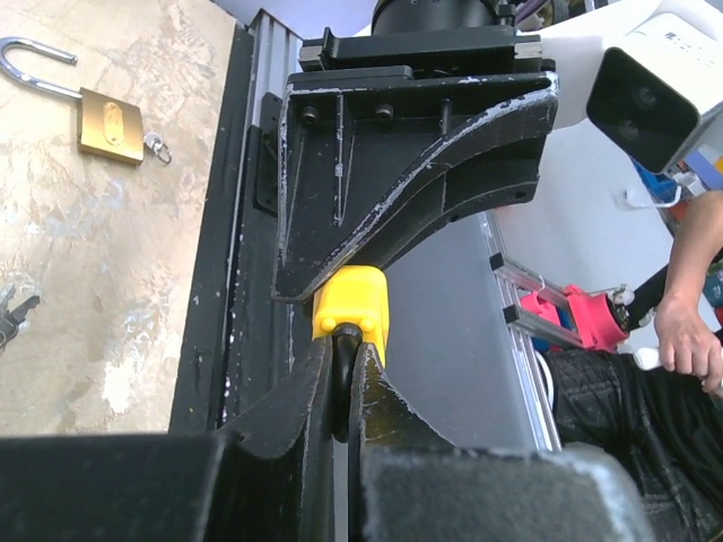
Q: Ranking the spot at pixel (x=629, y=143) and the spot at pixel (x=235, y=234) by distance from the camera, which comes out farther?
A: The spot at pixel (x=235, y=234)
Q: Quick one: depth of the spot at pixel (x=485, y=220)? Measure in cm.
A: ~91.0 centimeters
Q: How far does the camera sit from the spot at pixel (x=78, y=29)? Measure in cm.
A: ~43.2 centimeters
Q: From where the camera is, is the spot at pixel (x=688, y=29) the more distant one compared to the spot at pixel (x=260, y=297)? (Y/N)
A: N
